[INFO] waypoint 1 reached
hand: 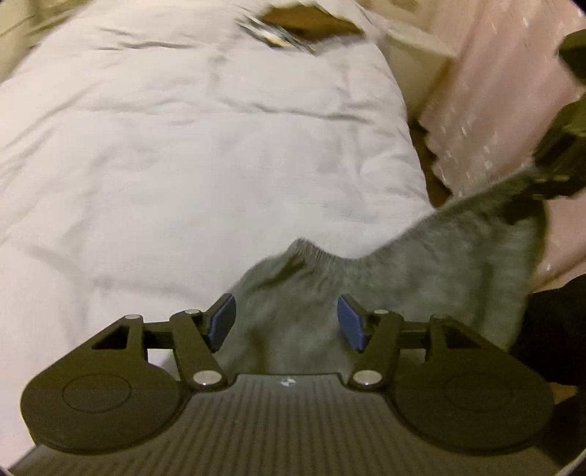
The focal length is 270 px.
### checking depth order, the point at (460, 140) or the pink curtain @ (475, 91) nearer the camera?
The pink curtain @ (475, 91)

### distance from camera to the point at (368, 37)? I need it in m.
0.599 meters

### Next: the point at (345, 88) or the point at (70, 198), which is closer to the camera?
The point at (70, 198)

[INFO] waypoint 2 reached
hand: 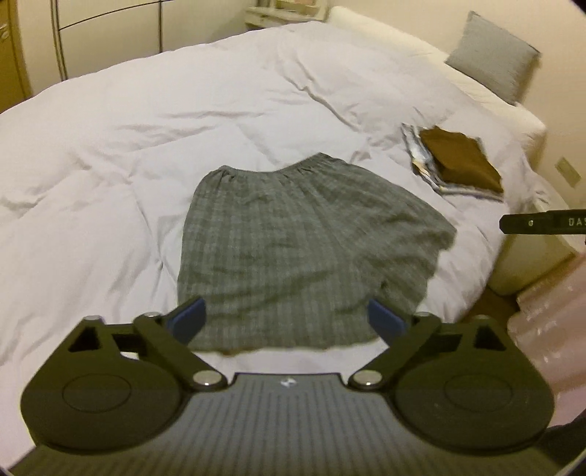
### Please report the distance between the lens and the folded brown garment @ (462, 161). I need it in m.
0.605 meters

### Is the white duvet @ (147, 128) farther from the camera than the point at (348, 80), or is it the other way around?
The point at (348, 80)

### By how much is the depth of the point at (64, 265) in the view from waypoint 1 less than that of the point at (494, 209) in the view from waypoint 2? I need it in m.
0.372 meters

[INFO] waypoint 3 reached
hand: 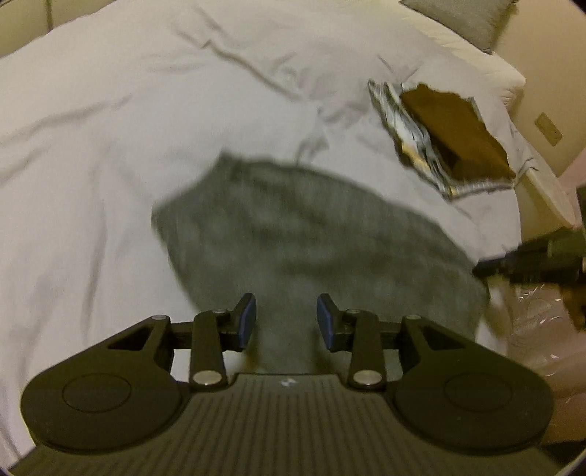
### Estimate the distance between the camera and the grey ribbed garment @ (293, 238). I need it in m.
0.227 meters

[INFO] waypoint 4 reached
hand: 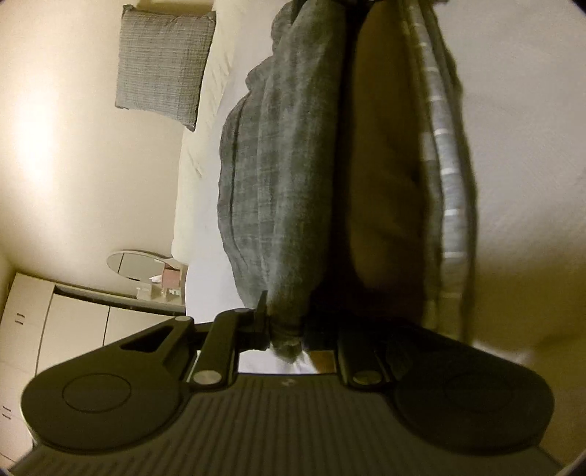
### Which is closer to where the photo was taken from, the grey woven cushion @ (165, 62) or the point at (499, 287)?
The point at (499, 287)

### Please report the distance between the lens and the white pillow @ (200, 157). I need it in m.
0.896 meters

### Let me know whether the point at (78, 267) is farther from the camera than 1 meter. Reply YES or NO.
YES

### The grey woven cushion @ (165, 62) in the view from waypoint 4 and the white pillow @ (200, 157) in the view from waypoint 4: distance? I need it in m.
0.367 meters

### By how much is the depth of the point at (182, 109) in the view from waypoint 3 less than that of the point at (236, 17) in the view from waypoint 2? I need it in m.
1.354 meters

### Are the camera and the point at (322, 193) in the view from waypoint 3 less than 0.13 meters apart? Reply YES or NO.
NO

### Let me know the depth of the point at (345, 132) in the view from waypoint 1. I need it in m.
0.358 meters

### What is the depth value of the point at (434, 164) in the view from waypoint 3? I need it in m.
0.357 meters

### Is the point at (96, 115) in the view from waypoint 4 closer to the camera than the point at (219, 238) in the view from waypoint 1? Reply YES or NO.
NO

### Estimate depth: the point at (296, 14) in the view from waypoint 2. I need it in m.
1.475 meters

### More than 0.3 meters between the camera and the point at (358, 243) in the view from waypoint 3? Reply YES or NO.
NO

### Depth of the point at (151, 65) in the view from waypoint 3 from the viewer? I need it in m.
0.331 meters

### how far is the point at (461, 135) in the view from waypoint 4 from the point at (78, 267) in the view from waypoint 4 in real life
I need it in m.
2.483 meters

